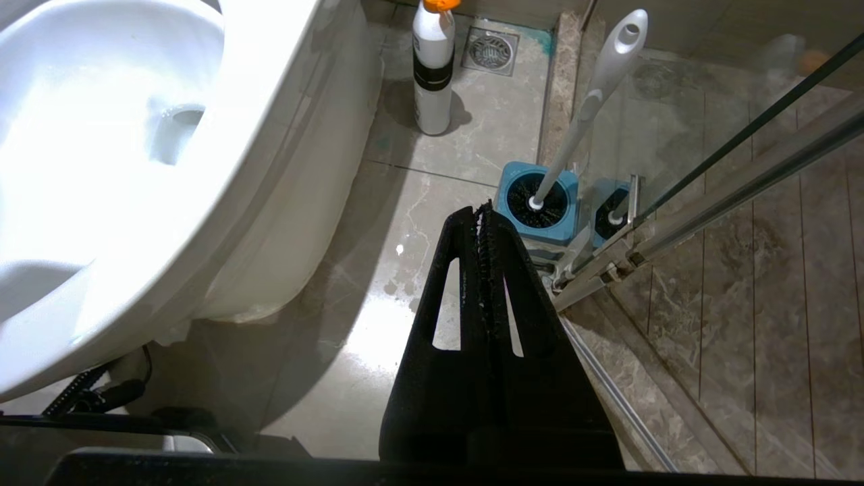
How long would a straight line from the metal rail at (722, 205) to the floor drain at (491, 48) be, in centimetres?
approximately 67.2 centimetres
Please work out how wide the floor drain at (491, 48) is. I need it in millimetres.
approximately 97 millimetres
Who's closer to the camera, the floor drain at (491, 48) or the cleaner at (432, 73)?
the cleaner
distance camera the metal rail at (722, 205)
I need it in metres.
approximately 0.259 metres
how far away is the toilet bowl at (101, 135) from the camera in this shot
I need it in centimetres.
approximately 48.5 centimetres
